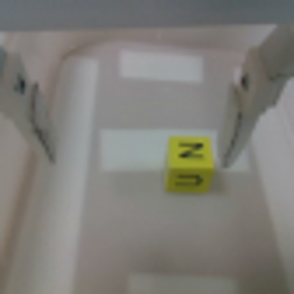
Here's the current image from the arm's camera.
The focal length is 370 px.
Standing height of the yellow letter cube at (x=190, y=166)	38mm
